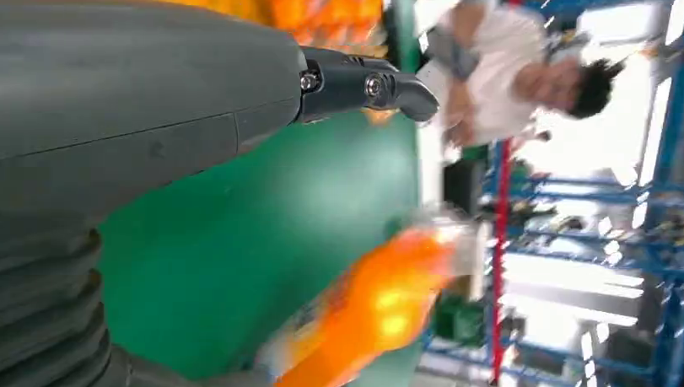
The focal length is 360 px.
Operator: Say the depth of the point at [286, 319]. Use inches. Reply in plain English.
Robot: Seen from the camera, the point at [286, 319] lies at a depth of 18.7 in.
Operator: What's the distance to the point at [272, 330] from the camera position? Use inches. Reply in plain English.
Robot: Seen from the camera, the point at [272, 330] lies at a depth of 17.8 in.
Operator: how far away is the point at [214, 177] from the camera in this shot
Use inches. Reply in plain English.
Robot: Relative to the camera, the point at [214, 177] sits at a depth of 14.0 in.
Operator: the depth at the point at [240, 165]? Use inches. Reply in plain English.
Robot: The camera sees the point at [240, 165] at a depth of 15.3 in.
Operator: Tell me if the point at [271, 147] is nearer to the camera than 10 in. Reply YES or NO.
Robot: NO
